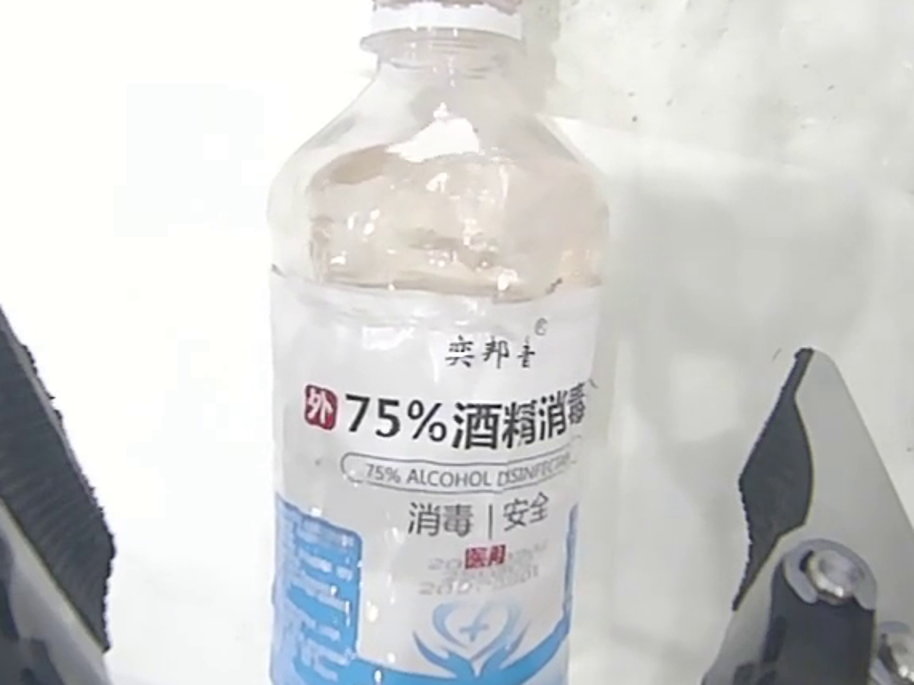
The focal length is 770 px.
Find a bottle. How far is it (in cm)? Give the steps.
Pixel: (437, 228)
Edge pixels: (274, 353), (592, 354)
Span in pixels = sqrt((592 - 274)^2 + (354 - 353)^2) = 318 px
Actual span ≈ 5.8 cm
Depth = focal length * actual span / span in pixels = 770 * 5.8 / 318 = 14.0 cm
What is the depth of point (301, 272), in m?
0.14
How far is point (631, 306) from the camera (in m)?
0.18
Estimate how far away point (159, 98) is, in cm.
19.4
